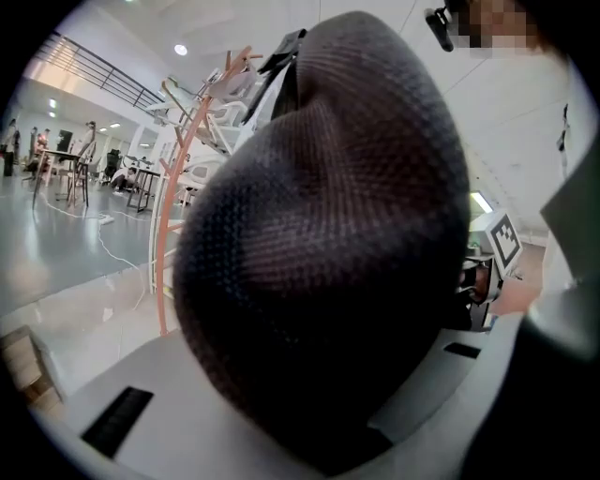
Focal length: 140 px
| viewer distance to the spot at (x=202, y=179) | 81 cm |
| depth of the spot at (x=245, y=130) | 71 cm |
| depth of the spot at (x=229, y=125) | 74 cm |
